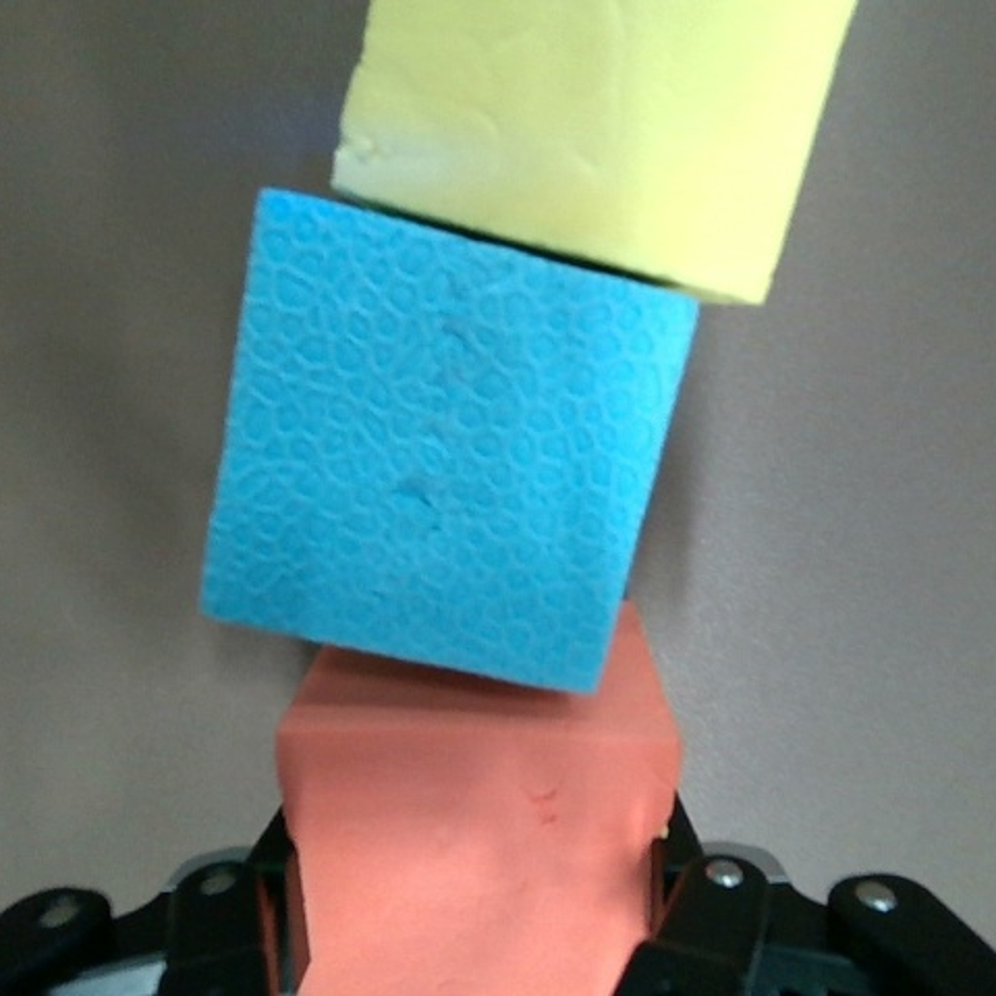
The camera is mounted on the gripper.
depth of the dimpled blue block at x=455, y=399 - 11 cm
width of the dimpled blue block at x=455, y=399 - 6 cm
